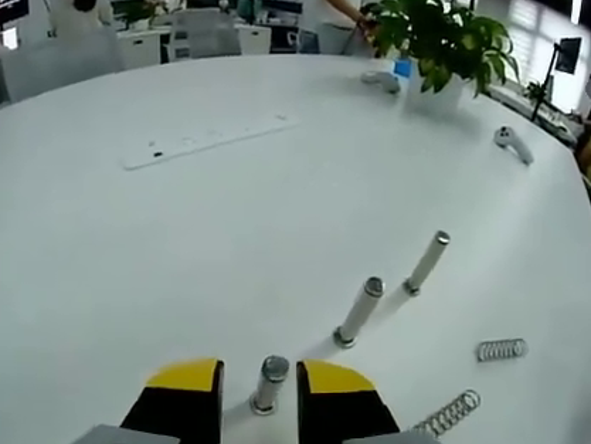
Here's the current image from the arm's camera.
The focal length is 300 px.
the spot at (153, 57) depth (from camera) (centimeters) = 220.4
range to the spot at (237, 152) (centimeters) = 36.4
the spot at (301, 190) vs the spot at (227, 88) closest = spot at (301, 190)
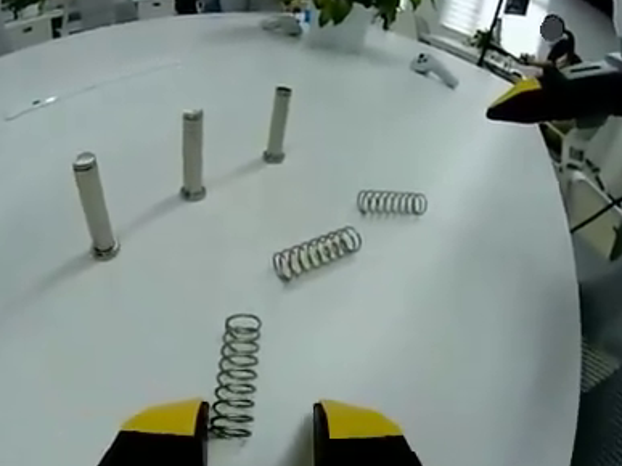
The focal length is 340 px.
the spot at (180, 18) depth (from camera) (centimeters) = 92.2
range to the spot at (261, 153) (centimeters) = 26.8
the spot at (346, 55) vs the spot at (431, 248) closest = spot at (431, 248)
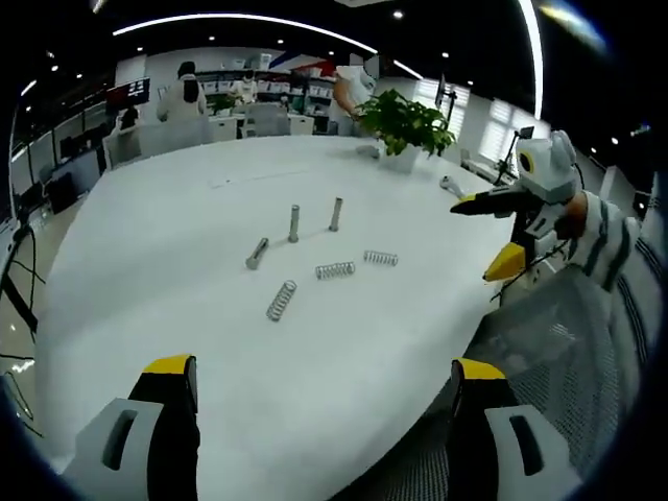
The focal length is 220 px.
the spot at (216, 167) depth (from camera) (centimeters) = 57.7
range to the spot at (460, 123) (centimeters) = 386.7
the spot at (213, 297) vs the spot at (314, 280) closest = spot at (213, 297)
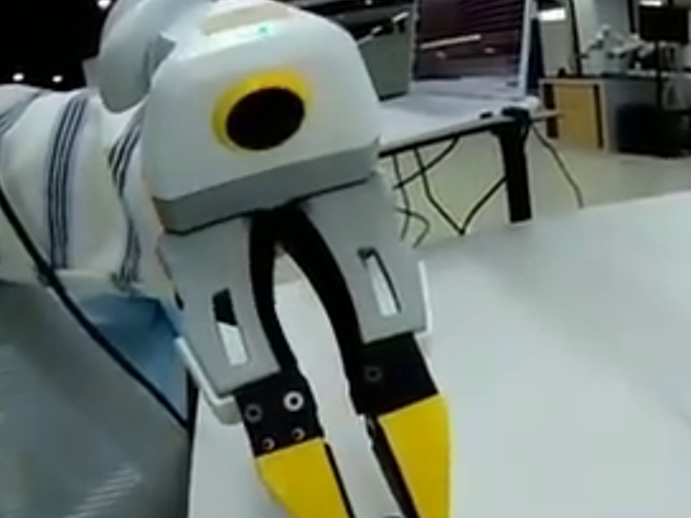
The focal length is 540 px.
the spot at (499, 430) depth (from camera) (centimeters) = 28.1
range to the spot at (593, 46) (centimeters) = 492.1
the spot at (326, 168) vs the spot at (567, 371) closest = spot at (326, 168)
